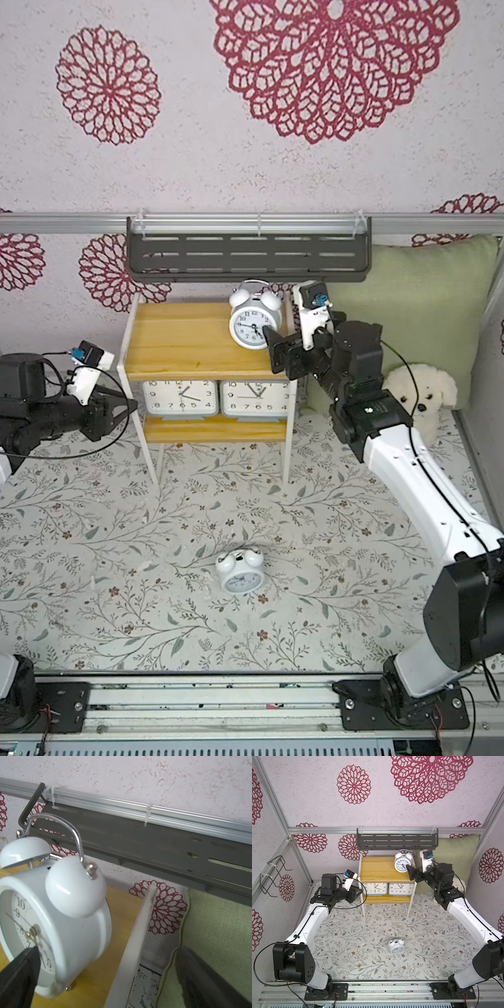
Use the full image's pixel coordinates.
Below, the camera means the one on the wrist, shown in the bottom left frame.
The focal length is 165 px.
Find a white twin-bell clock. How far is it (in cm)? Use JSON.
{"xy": [52, 923], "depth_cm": 8.7}
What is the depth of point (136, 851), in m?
0.300
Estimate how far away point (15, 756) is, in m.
0.451
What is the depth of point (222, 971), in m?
0.282
